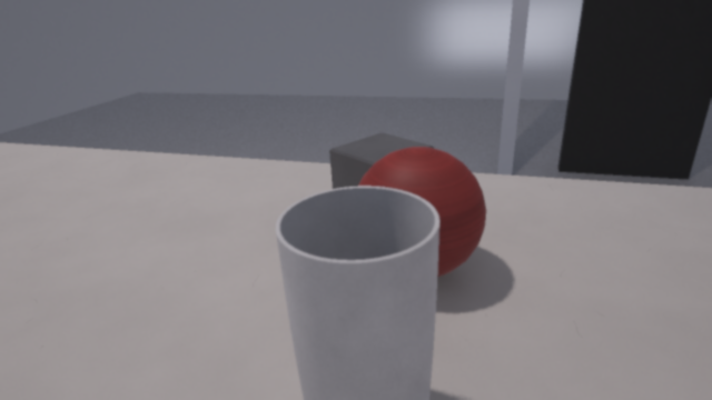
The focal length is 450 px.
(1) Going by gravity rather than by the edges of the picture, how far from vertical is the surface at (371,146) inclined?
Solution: 90 degrees
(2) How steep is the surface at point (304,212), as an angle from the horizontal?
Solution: 90 degrees
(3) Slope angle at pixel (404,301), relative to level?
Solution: 90 degrees
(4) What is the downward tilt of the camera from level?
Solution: 25 degrees
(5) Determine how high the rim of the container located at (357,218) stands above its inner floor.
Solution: 81 mm
